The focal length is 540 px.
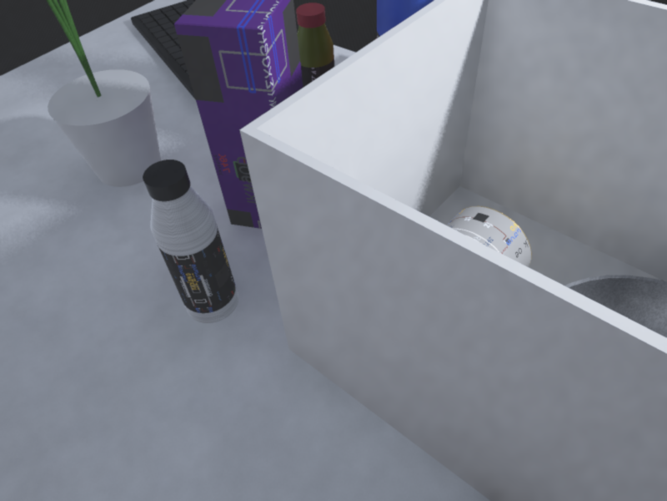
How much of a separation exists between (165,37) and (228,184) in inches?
16.03

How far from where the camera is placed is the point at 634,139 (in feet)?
1.358

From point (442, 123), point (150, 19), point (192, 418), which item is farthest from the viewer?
point (150, 19)

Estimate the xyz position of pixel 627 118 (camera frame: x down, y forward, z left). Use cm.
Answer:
(-9.9, 40.8, -22.1)

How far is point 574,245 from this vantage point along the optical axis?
1.659 ft

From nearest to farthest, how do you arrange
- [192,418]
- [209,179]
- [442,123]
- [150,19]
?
1. [192,418]
2. [442,123]
3. [209,179]
4. [150,19]

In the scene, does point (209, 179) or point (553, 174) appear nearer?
point (553, 174)

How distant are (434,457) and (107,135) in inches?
16.71

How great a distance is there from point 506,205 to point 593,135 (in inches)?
4.81

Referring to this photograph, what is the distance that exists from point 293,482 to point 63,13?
1.480ft

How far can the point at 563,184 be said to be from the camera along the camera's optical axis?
48.2 centimetres

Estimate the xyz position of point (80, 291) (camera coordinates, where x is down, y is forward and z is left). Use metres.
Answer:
(0.039, 0.506, 0.236)

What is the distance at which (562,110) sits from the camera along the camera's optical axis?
43.9cm

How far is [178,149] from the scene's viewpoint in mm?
644

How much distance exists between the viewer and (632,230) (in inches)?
18.24

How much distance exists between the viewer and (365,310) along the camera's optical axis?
0.317 meters

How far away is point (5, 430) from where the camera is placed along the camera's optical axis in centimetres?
41.9

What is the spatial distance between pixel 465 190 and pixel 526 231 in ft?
0.255

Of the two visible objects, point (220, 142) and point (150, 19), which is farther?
point (150, 19)

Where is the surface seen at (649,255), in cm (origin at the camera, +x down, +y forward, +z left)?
(0.5, 46.7, -27.2)

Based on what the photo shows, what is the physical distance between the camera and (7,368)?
455 millimetres

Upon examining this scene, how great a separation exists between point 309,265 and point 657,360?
7.57 inches
